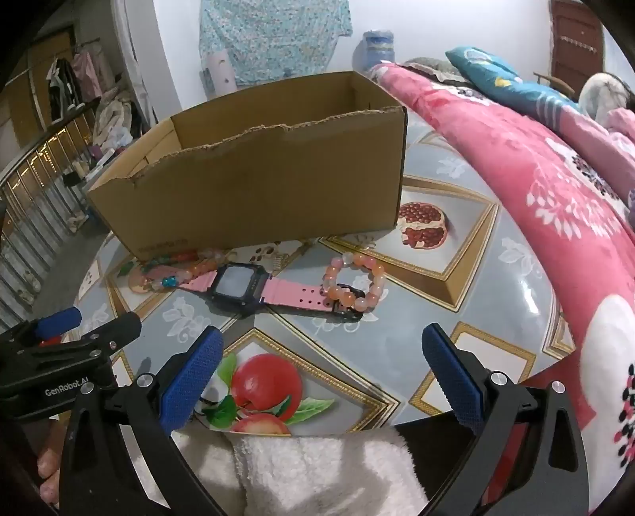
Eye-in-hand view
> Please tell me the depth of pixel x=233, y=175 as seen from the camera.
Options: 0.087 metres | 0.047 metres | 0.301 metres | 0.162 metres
0.162 metres
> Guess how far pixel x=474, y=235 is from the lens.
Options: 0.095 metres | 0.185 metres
0.185 metres
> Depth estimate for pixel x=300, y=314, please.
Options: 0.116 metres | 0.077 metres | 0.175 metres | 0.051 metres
0.175 metres
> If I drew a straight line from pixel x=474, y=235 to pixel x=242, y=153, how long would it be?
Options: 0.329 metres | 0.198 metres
0.198 metres
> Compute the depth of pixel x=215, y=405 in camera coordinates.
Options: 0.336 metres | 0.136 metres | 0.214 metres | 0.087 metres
0.136 metres
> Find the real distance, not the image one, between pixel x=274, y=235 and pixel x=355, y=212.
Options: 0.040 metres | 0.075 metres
0.075 metres
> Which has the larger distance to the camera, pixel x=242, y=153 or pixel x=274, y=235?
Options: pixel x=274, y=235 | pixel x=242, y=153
pixel x=274, y=235
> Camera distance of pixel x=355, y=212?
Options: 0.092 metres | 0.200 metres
0.200 metres
